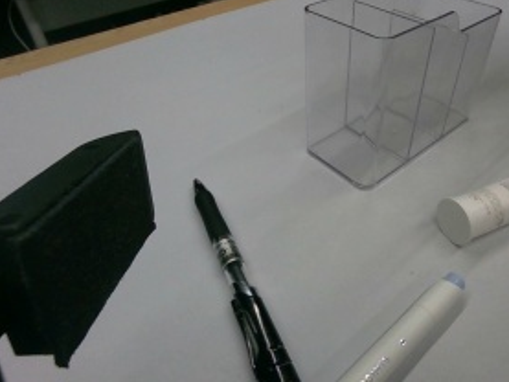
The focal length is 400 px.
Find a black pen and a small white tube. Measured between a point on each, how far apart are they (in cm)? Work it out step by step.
Black pen: at (271, 359), depth ≈ 16.8 cm
Small white tube: at (476, 212), depth ≈ 20.9 cm
Difference in the image plane ≈ 11.9 cm
Depth difference = 20.9 - 16.8 = 4.1 cm
Straight-line distance = sqrt(difference in the image plane^2 + depth difference^2) = sqrt(11.9^2 + 4.1^2) = 12.6 cm
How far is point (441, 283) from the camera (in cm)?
19.1
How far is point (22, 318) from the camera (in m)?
0.057
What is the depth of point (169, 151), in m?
0.291
